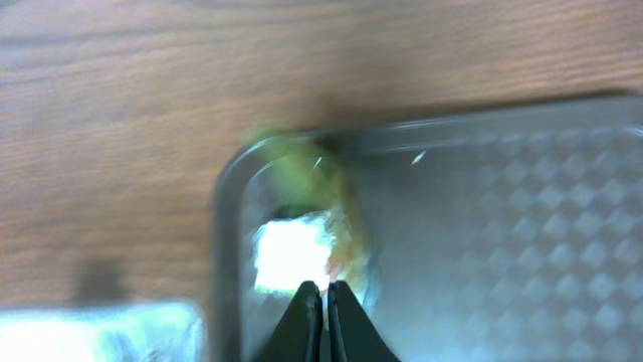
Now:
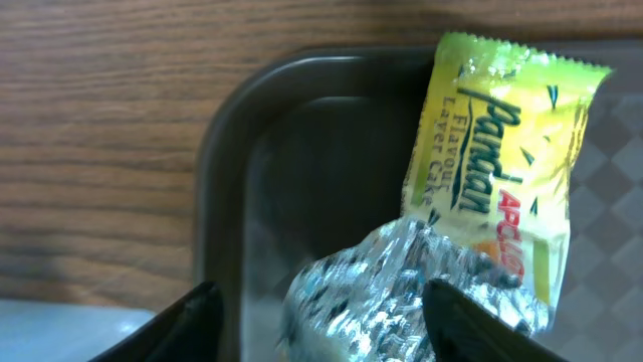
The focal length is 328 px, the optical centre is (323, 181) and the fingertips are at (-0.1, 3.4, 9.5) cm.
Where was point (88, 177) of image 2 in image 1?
[141, 222]
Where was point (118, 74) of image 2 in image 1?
[157, 158]
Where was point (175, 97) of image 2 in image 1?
[193, 168]
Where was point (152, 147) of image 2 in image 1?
[180, 200]
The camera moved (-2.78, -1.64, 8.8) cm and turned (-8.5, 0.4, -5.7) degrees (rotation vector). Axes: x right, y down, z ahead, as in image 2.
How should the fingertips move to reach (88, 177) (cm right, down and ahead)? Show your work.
Same point in image 1: (141, 222)
Lens distortion: small
Without the rotation = (141, 222) rotated by (8.5, -0.4, 5.7) degrees = (138, 155)
Disparity in x = 138 − 88 = 50 px
Pixels from centre = 138 − 323 = -185 px
Depth = (focal length × move right − pixels from centre × move ahead) ÷ disparity = (328 × (-2.78) − (-185) × 8.8) ÷ 50 = (-911.84 − (-1628)) ÷ 50 = 716.16 ÷ 50 = 14.3 cm
Right of the camera ≈ -10.4 cm
Down from the camera ≈ -0.2 cm
From the fingertips = (right, down, depth) − fingertips = (-10.4, -0.2, 14.3) − (-0.1, 3.4, 9.5) = (-10.3, -3.6, 4.8) cm
Between the fingers? no
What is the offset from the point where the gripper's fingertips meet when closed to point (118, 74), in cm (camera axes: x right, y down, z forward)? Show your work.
Same point in image 1: (157, 158)
Lens distortion: small
Without the rotation = (157, 158) rotated by (8.5, -0.4, 5.7) degrees = (155, 91)
Disparity in x = 155 − 118 = 37 px
Pixels from centre = 155 − 323 = -168 px
Depth = (focal length × move right − pixels from centre × move ahead) ÷ disparity = (328 × (-2.78) − (-168) × 8.8) ÷ 37 = (-911.84 − (-1478.4)) ÷ 37 = 566.56 ÷ 37 = 15.3 cm
Right of the camera ≈ -9.7 cm
Down from the camera ≈ -5.1 cm
From the fingertips = (right, down, depth) − fingertips = (-9.7, -5.1, 15.3) − (-0.1, 3.4, 9.5) = (-9.6, -8.5, 5.8) cm
Between the fingers? no
